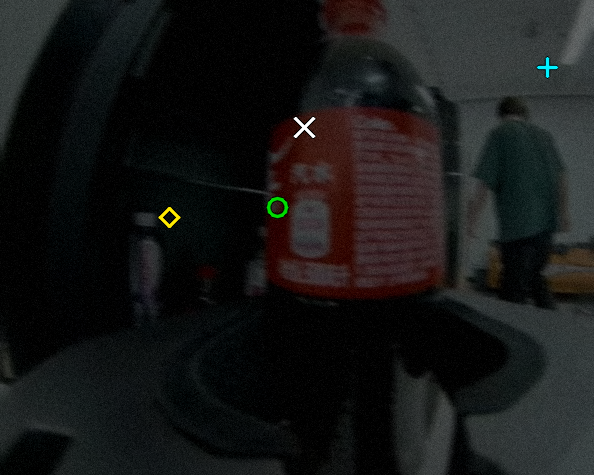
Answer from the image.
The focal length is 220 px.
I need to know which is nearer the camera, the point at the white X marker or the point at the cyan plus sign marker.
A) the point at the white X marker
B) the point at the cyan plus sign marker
A
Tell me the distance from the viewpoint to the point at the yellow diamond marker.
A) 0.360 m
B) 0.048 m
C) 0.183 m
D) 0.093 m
A
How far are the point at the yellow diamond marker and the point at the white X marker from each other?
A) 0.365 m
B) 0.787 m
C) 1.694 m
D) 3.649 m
A
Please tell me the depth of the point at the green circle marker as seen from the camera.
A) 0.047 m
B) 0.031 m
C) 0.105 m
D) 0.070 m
D
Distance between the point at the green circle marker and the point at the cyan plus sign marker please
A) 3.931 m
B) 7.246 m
A
